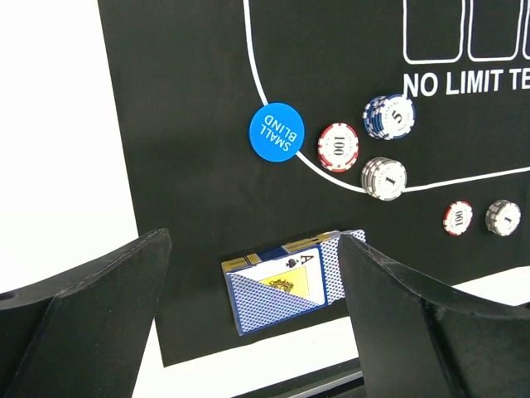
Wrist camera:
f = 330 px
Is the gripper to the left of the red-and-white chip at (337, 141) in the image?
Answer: Yep
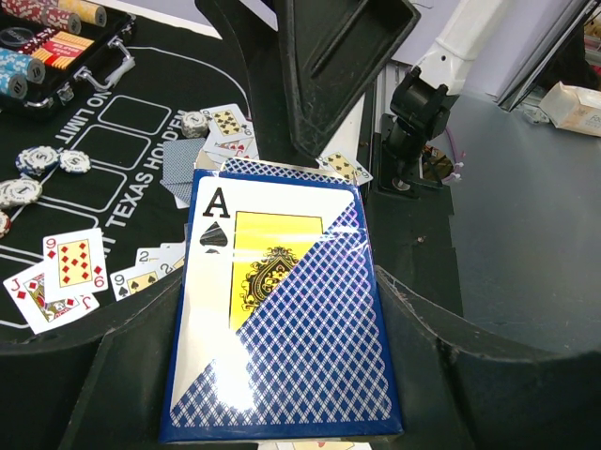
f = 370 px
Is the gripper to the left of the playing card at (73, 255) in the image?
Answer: Nope
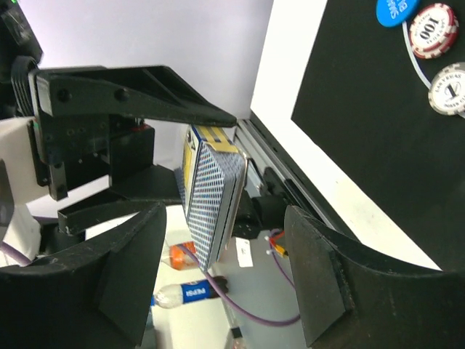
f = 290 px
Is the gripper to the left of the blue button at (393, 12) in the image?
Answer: Yep
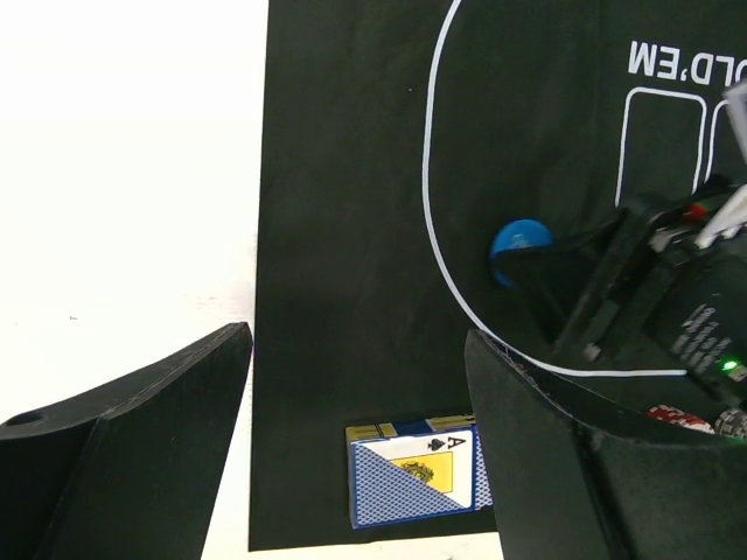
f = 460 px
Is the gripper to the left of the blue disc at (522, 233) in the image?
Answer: Yep
